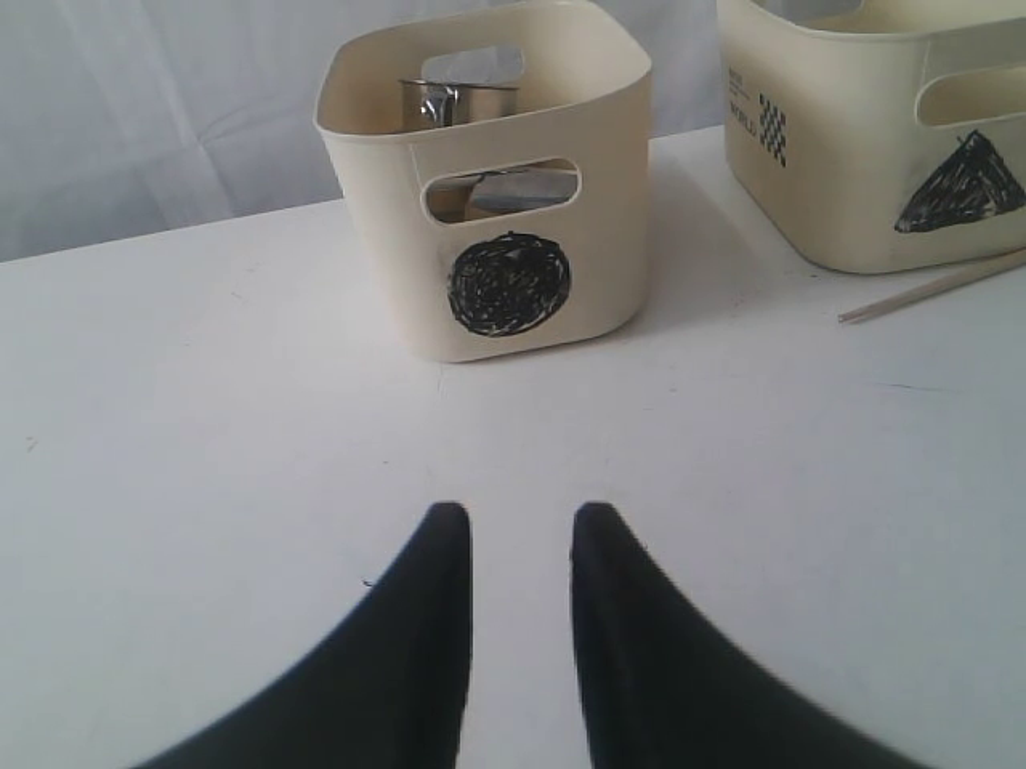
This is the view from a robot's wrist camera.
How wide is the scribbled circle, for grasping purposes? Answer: 2.7 in.
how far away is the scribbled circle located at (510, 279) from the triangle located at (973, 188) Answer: 10.4 in.
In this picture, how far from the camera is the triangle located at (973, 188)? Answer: 17.5 in.
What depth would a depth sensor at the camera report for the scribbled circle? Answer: 17.1 in.
